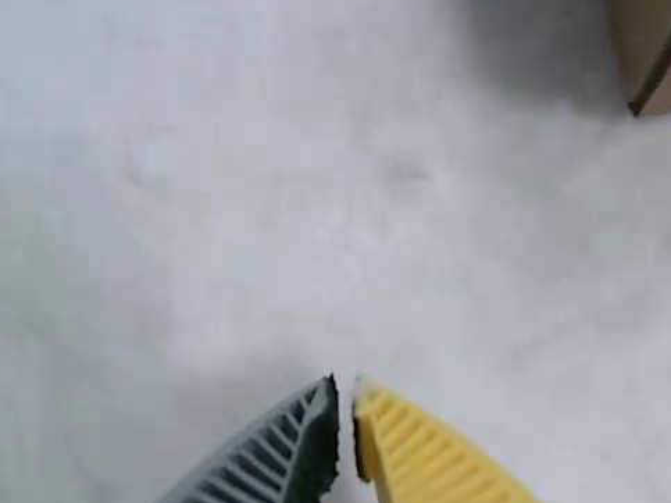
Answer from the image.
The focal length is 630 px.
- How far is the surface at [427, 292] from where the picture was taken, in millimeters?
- 169 millimeters
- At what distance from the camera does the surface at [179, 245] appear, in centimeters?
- 19.1 centimeters
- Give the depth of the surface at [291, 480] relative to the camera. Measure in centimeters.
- 10.0 centimeters
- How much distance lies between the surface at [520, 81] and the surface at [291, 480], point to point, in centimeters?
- 12.7 centimeters
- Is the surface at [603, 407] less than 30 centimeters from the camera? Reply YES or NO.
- YES
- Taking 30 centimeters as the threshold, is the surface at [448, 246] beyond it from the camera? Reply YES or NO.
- NO
